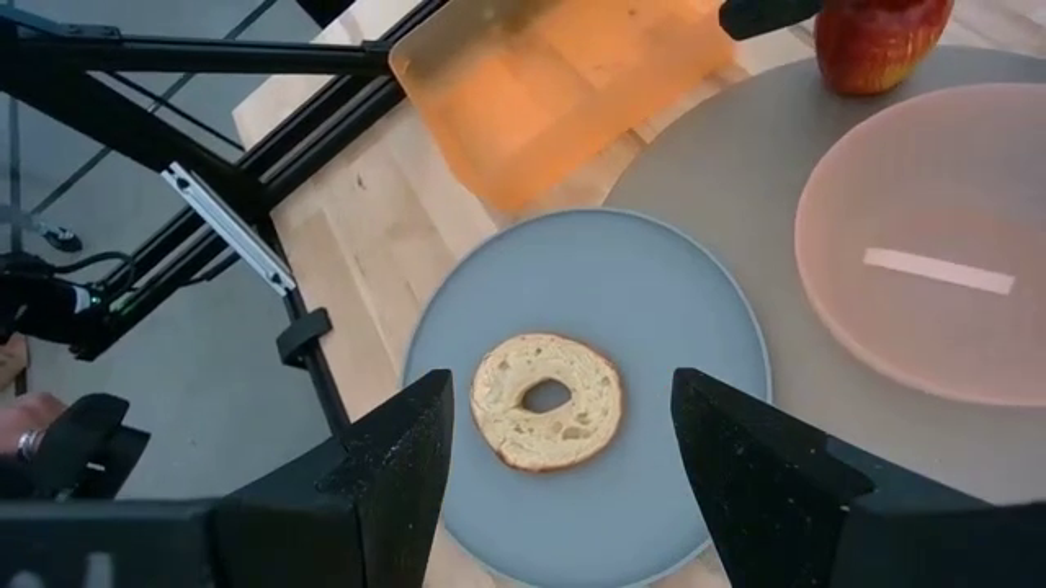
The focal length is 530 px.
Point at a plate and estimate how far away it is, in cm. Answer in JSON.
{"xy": [687, 311], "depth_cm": 36.2}
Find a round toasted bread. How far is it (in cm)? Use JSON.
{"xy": [548, 400], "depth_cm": 37.5}
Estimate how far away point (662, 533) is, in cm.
32.6
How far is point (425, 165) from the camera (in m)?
0.505
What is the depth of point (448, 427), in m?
0.097
